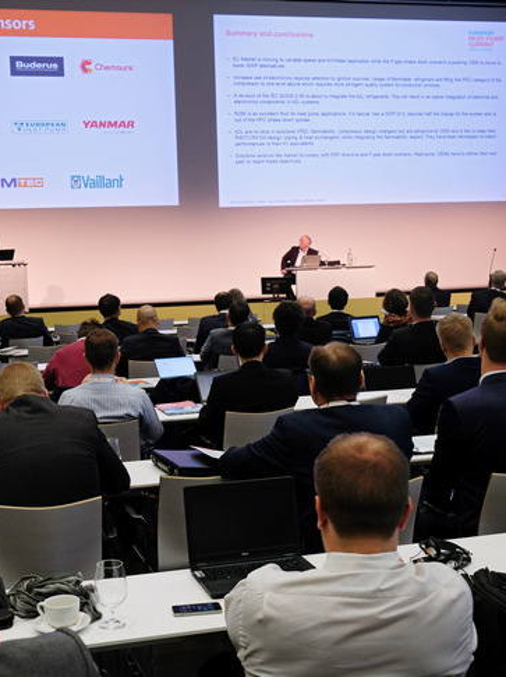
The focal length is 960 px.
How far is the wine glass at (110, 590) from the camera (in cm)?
246.3
